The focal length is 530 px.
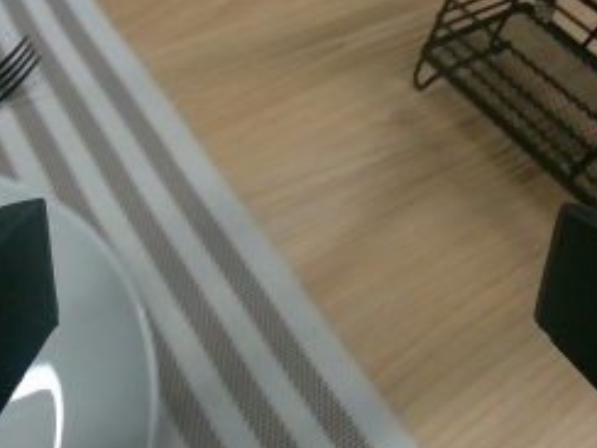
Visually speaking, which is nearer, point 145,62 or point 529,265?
point 529,265

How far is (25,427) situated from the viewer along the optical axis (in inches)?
7.15

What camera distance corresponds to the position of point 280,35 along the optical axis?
1.009ft

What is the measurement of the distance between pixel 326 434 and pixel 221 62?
19.7 cm

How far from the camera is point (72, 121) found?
0.255 m

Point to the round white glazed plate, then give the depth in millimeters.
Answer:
[96,326], 196 millimeters

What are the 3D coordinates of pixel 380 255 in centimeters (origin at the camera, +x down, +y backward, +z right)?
(1.4, -24.3, 3.6)

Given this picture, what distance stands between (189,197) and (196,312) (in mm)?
56

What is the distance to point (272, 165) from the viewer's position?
0.260 m

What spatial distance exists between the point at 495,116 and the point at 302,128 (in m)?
0.094

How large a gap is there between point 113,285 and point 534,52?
27.5 centimetres

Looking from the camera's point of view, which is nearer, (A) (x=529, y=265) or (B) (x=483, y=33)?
(A) (x=529, y=265)

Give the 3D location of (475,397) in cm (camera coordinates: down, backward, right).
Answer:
(6.8, -21.8, 6.9)

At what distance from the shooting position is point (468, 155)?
0.923 ft

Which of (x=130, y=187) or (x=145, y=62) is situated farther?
(x=145, y=62)

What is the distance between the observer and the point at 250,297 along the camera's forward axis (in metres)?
0.224

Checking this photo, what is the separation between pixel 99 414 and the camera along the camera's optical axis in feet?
0.599

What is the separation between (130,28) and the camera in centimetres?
29.4
